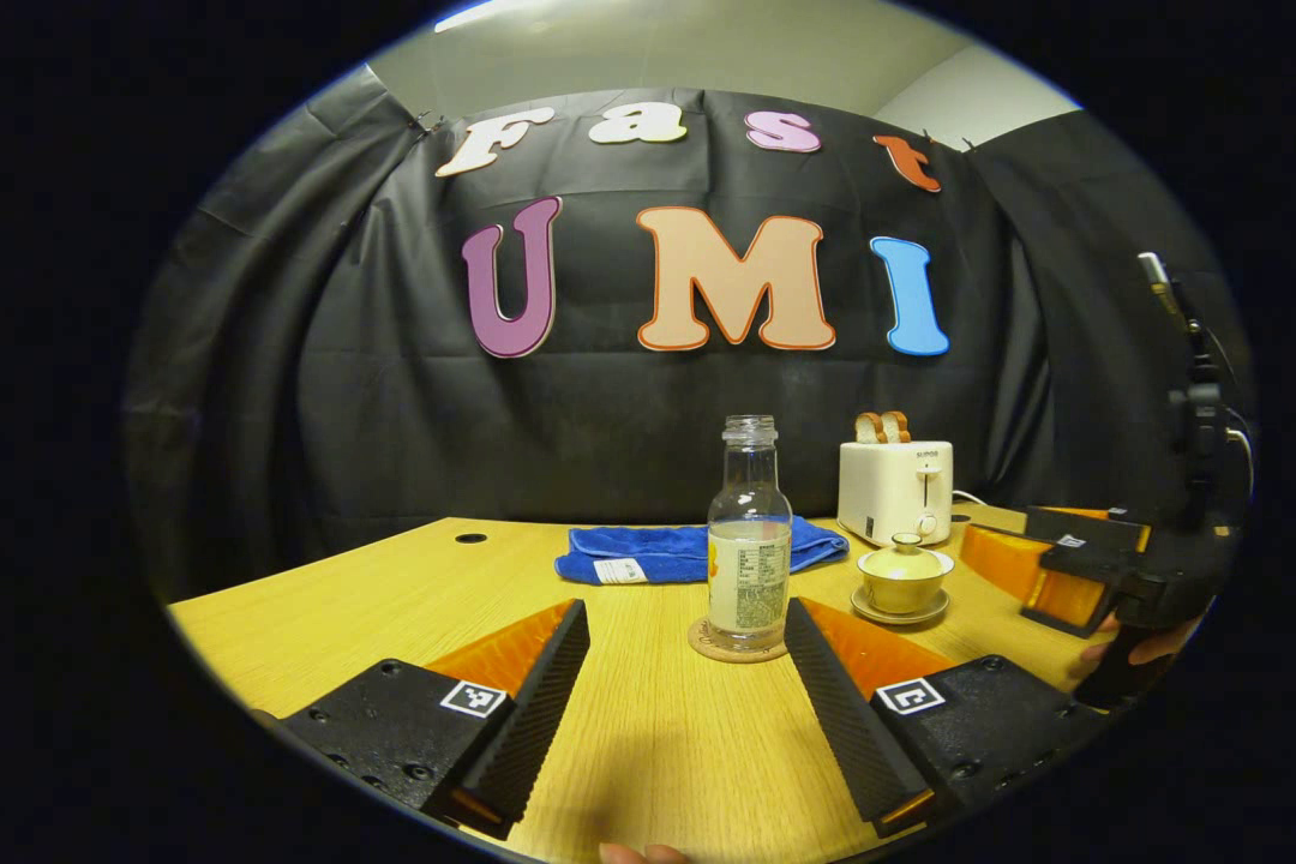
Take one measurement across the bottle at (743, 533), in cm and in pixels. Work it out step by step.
True size: about 5.6 cm
Edge pixels: (707, 533), (791, 533)
Size in the image = 791 - 707 = 84 px
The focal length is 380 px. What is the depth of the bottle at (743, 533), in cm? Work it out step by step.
Distance from the camera = focal length * true size / size in the image = 380 * 5.6 / 84 = 25.3 cm
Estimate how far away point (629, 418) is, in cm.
64.1
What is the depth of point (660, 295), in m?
0.607
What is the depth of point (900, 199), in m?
0.620
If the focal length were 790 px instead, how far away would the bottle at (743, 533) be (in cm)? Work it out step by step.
Distance from the camera = focal length * true size / size in the image = 790 * 5.6 / 84 = 52.7 cm
